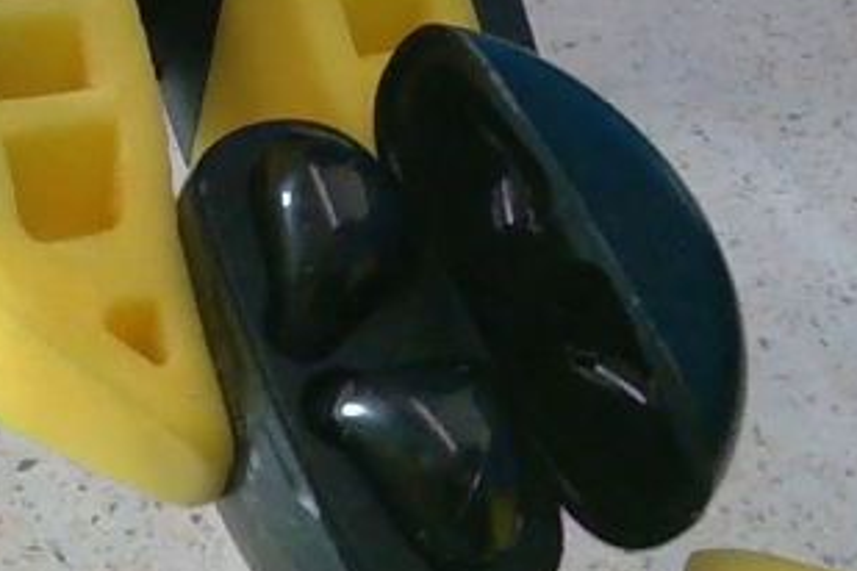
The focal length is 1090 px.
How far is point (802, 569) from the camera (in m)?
0.084
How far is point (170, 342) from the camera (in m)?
0.095
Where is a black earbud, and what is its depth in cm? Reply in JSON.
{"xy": [422, 428], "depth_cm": 8.4}
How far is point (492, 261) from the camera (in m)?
0.093
